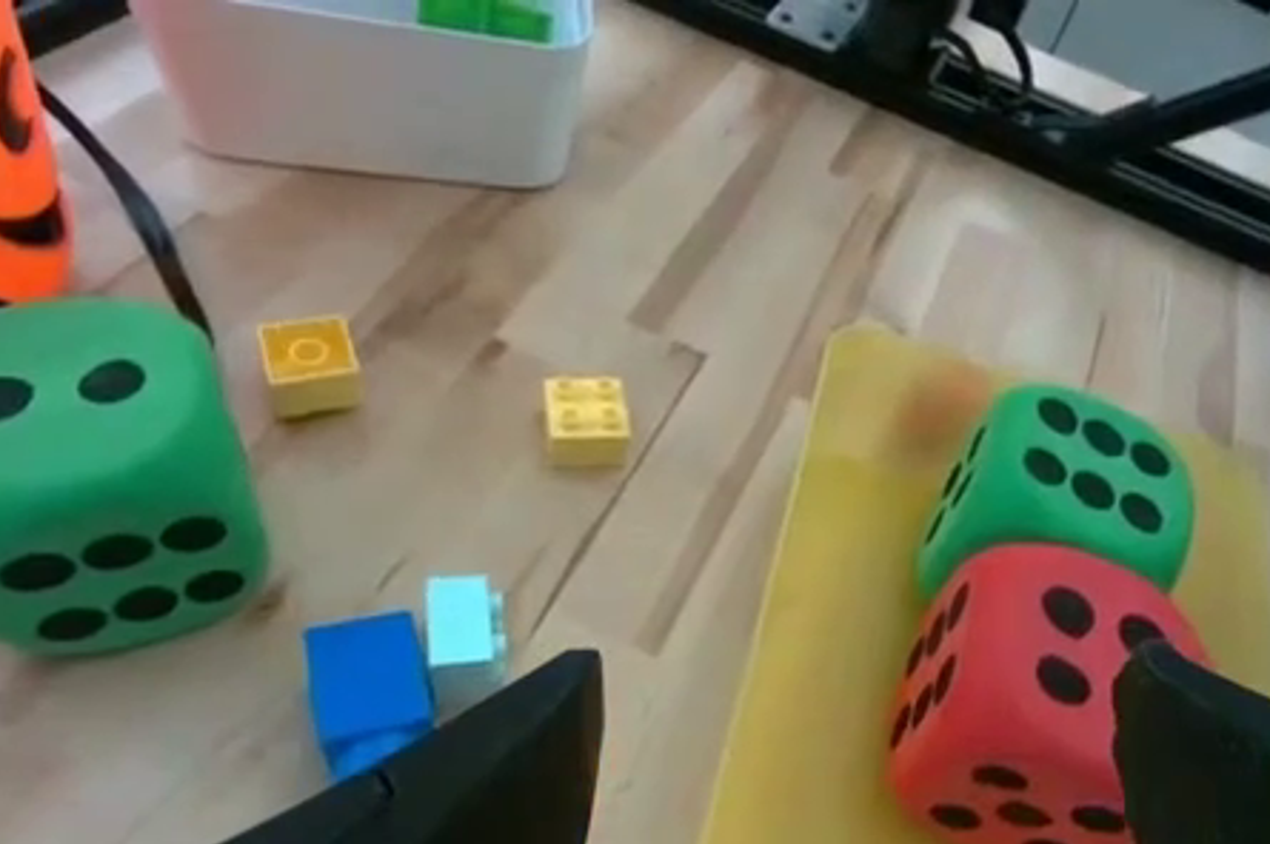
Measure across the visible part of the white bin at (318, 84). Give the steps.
Physical size ≈ 17.8 cm
Opposite edges: (169, 94), (577, 94)
Apparent size = 577 - 169 = 408 px
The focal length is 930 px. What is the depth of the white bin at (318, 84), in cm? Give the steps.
Depth = focal length × physical size / apparent size = 930 × 17.8 / 408 = 40.6 cm
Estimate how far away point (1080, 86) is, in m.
0.681
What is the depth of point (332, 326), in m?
0.365
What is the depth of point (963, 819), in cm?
29.9
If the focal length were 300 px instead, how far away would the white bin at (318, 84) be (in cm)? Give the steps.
Depth = focal length × physical size / apparent size = 300 × 17.8 / 408 = 13.1 cm
